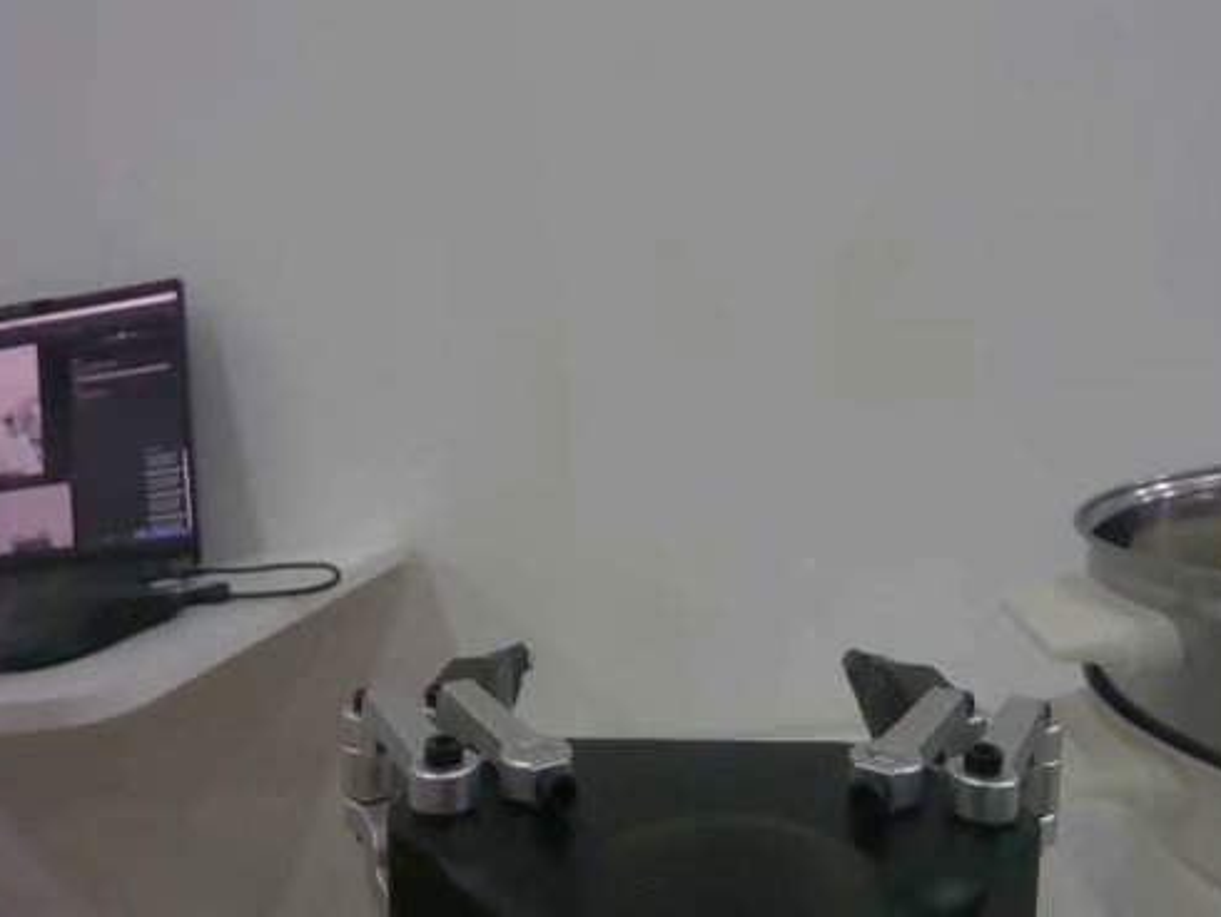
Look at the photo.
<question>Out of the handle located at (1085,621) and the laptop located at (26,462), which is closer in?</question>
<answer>The handle.</answer>
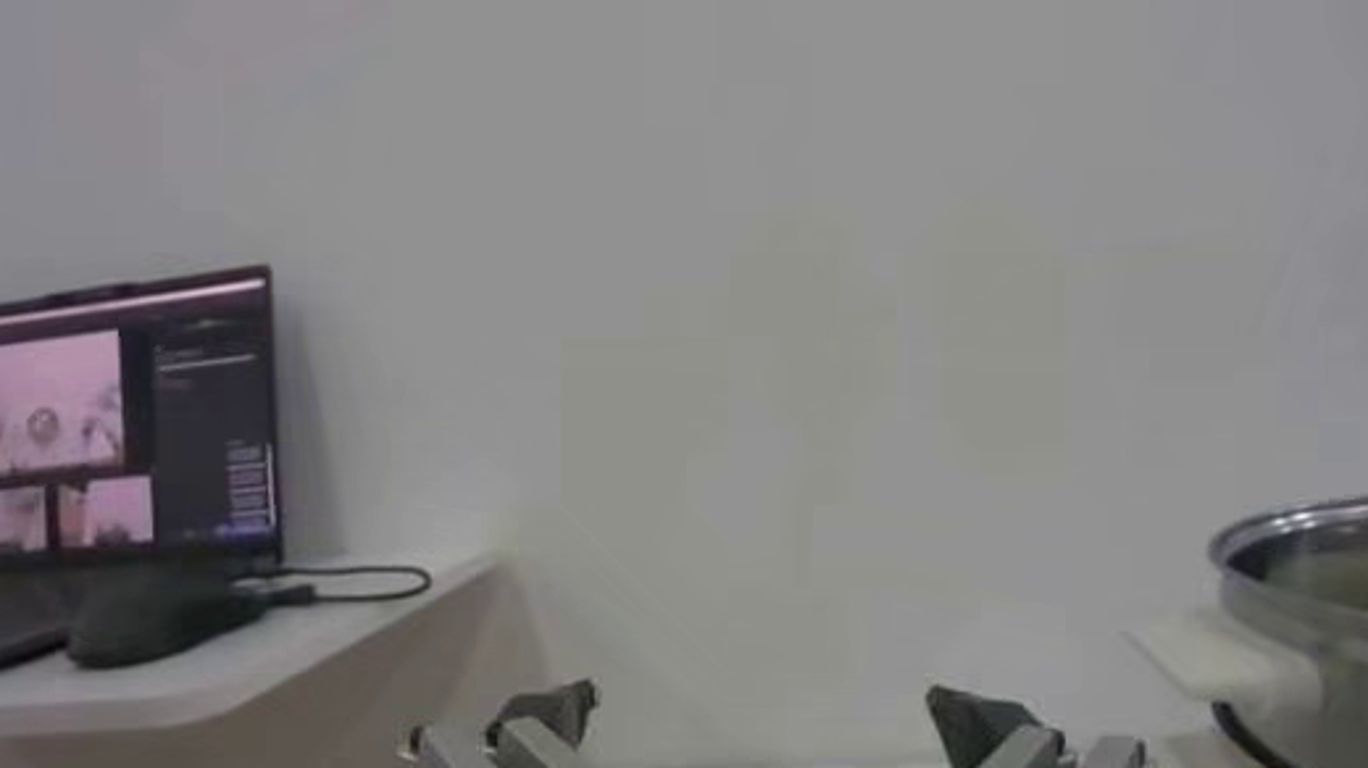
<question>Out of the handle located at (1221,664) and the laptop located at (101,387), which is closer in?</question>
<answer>The handle.</answer>
